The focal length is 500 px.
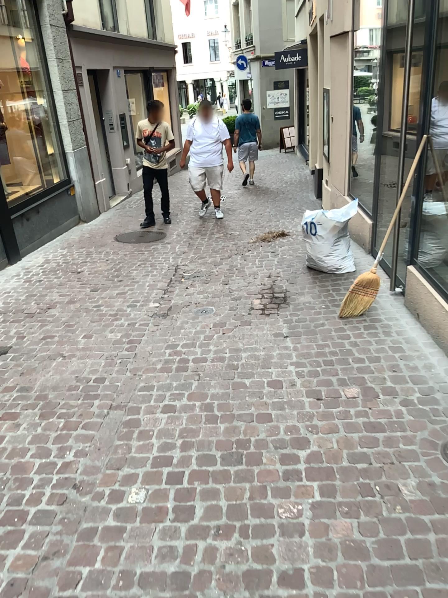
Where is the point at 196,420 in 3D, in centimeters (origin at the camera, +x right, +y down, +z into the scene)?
(-14, 68, 267)

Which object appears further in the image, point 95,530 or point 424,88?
point 424,88

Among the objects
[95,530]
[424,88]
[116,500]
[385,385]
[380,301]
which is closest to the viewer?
[95,530]

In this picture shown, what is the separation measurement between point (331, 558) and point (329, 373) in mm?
1325

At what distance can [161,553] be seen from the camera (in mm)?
1874

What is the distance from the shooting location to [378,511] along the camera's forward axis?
198 centimetres

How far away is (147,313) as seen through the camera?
4.18 meters

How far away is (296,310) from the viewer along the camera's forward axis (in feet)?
13.0

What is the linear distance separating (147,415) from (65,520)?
0.77m

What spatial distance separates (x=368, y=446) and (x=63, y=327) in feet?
8.59

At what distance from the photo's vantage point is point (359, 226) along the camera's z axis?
182 inches

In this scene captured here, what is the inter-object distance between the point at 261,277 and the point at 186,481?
275cm

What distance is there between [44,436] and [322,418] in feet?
4.77

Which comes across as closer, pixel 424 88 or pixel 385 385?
pixel 385 385

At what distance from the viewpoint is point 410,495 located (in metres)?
2.05

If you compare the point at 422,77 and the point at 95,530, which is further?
the point at 422,77

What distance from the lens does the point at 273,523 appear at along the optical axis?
1968 millimetres

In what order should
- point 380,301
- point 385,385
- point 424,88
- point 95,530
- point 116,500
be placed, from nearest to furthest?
point 95,530
point 116,500
point 385,385
point 424,88
point 380,301

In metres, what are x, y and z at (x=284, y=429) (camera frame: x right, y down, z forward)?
(0.31, 0.69, 2.52)

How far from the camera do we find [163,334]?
12.3ft

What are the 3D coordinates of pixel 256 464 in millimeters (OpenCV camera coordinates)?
(155, 791, 2291)

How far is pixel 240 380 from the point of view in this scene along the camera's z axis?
302cm

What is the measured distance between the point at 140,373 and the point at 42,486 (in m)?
1.04
